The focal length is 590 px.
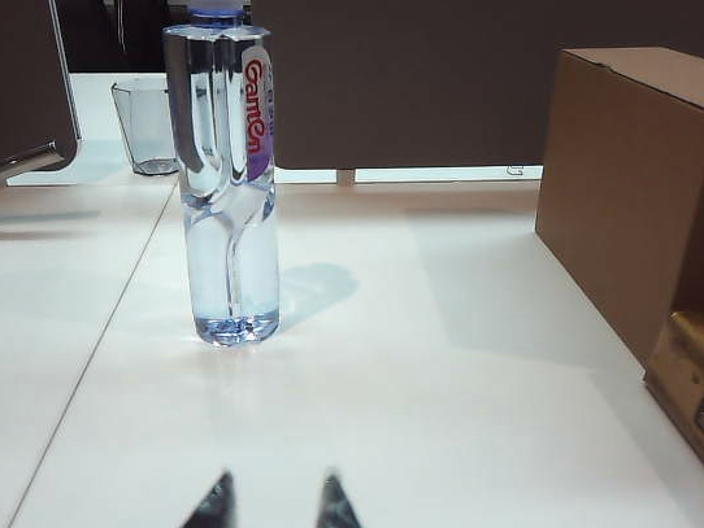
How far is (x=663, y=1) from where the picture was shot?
2.089ft

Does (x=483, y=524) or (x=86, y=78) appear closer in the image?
(x=483, y=524)

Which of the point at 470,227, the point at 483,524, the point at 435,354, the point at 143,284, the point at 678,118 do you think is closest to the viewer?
the point at 483,524

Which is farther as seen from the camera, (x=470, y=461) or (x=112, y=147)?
(x=112, y=147)

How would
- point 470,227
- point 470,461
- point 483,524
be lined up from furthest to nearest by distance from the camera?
point 470,227
point 470,461
point 483,524

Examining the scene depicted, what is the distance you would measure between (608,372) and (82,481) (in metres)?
0.326

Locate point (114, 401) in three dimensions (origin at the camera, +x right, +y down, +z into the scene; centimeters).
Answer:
(-14.6, 8.5, 36.1)

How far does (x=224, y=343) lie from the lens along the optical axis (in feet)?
1.360

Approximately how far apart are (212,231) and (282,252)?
0.572 feet

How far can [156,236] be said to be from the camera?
1.881 feet

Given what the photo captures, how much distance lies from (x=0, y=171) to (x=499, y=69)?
518 millimetres

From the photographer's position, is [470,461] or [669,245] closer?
[470,461]

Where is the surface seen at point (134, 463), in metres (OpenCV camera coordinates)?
(-0.117, 0.108, 0.317)

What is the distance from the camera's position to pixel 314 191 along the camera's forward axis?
27.33 inches

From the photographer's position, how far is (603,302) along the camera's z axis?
0.457m

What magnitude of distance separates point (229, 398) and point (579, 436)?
209 mm

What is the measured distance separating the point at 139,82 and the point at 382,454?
0.575m

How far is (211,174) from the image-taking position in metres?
0.357

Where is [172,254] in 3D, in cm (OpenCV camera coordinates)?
(-16.6, -0.8, 53.9)

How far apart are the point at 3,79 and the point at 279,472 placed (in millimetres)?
509

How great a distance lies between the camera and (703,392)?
32.4 centimetres

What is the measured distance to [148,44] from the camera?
100.75 inches

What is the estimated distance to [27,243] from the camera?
1.813 feet
